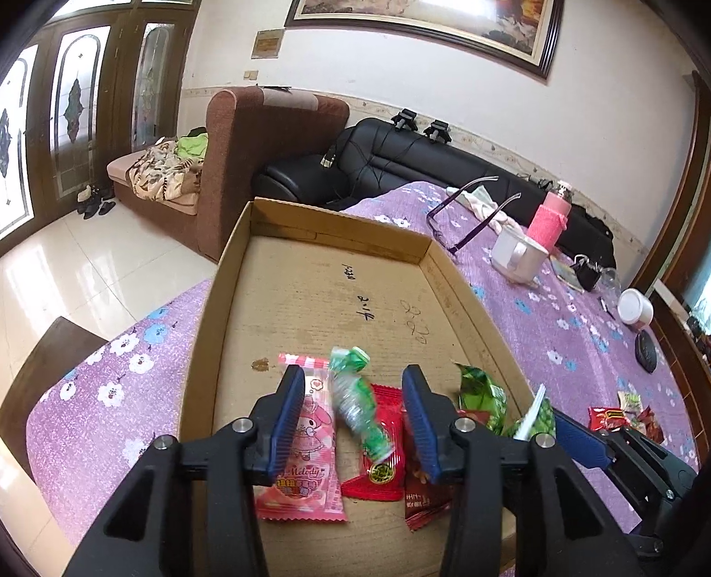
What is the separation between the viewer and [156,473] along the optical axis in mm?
47

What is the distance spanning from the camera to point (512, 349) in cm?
25.0

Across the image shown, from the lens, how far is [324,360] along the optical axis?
16.3 cm

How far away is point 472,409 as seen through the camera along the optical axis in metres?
0.151

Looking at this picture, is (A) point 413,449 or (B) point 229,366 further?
(B) point 229,366

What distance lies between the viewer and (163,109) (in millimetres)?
1922

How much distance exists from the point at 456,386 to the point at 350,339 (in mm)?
90

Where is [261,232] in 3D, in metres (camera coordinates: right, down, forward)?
(-0.094, -0.057, 0.263)

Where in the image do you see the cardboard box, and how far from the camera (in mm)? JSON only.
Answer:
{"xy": [229, 276], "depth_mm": 184}

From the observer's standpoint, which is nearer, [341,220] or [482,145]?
[341,220]

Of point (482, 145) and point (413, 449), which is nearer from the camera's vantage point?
point (413, 449)

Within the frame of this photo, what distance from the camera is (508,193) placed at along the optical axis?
1.299m

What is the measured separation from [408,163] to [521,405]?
58.98 inches

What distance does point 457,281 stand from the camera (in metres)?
0.261

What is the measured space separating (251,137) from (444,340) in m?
1.223

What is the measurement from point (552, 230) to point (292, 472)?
67.0 cm

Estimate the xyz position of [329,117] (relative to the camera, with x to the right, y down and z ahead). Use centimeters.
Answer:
(-15.4, -104.4, 144.9)

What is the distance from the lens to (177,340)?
155 millimetres
